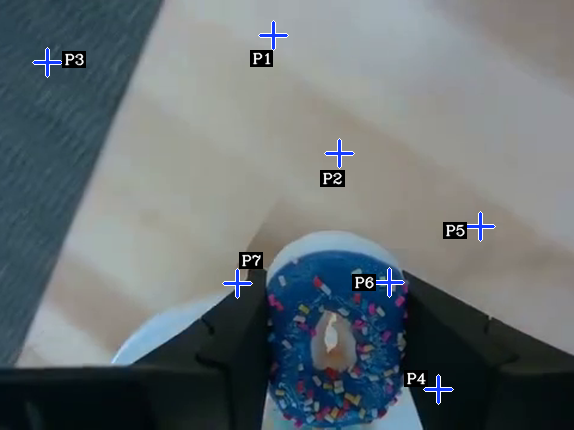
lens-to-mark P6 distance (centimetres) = 8
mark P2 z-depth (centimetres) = 16
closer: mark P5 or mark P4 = mark P4
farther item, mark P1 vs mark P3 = mark P3
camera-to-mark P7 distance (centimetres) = 18
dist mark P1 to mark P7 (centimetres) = 11
